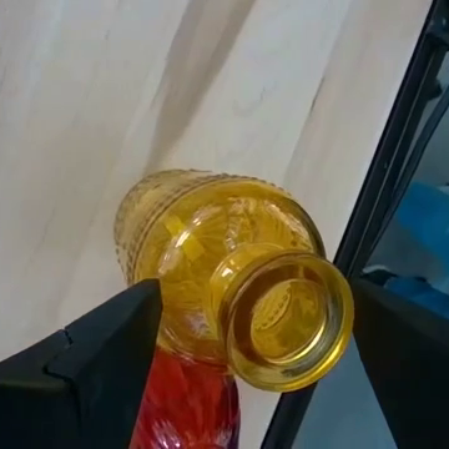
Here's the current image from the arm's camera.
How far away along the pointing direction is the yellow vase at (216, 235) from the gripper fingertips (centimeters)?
around 1.2 cm
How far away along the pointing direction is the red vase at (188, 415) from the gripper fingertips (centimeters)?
around 2.2 cm
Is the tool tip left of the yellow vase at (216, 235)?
no
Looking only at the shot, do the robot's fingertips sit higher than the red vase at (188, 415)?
yes
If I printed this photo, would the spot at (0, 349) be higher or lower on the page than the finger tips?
lower
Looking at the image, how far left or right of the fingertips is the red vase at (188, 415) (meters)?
0.023 m left
